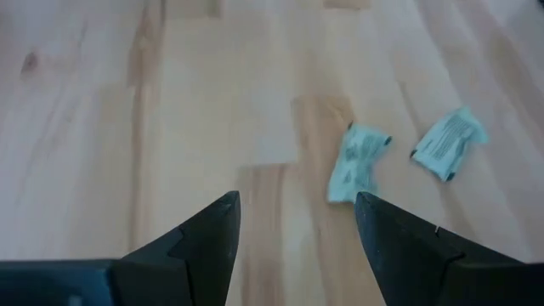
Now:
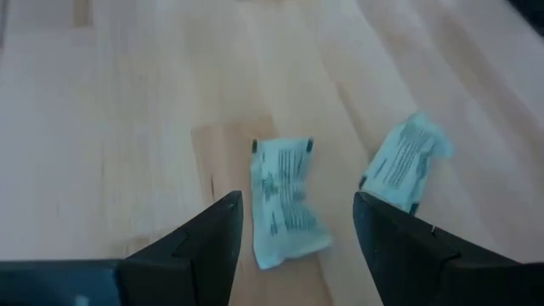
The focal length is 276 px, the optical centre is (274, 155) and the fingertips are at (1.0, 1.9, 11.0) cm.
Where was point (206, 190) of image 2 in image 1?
[300, 143]
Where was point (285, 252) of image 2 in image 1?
[349, 196]
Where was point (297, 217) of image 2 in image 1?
[364, 179]
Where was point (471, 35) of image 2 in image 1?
[518, 52]
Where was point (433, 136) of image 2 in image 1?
[472, 126]
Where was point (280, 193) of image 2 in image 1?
[359, 160]
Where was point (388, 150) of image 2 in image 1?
[435, 133]
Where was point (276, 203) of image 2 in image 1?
[354, 165]
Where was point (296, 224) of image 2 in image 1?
[362, 183]
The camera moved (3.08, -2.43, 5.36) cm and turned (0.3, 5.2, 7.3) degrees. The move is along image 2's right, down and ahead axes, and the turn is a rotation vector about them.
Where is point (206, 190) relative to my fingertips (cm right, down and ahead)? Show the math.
Match in image 1: (300, 143)
Lens distortion: small
With the camera's turn undone = (300, 143) rotated by (-0.3, -5.2, -7.3) degrees = (273, 143)
Shift in x = 273 - 206 = 67 px
Pixels from centre = 273 - 274 = -1 px
Depth = (focal length × move right - pixels from centre × move ahead) / shift = (276 × 3.08 - (-1) × 5.36) / 67 = (850.08 - (-5.36)) / 67 = 855.44 / 67 = 12.8 cm
Right of the camera = (x - centre x) × depth / focal length = (206 - 274) × 12.8 / 276 = -3.2 cm
Down from the camera = (y - centre y) × depth / focal length = (190 - 155) × 12.8 / 276 = 1.6 cm
Offset = (right, down, depth) - fingertips = (-3.2, 1.6, 12.8) - (1.0, 1.9, 11.0) = (-4.2, -0.3, 1.8) cm
Between the fingers? no
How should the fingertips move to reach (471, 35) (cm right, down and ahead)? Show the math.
Match in image 1: (518, 52)
Lens distortion: small
With the camera's turn undone = (518, 52) rotated by (-0.3, -5.2, -7.3) degrees = (463, 34)
Shift in x = 463 - 471 = -8 px, too small to triangulate
Depth by eye ≈ 20.7 cm
Right of the camera ≈ 15.0 cm
Down from the camera ≈ -9.2 cm
Offset = (right, down, depth) - fingertips = (15.0, -9.2, 20.7) - (1.0, 1.9, 11.0) = (14.0, -11.1, 9.7) cm
Between the fingers? no
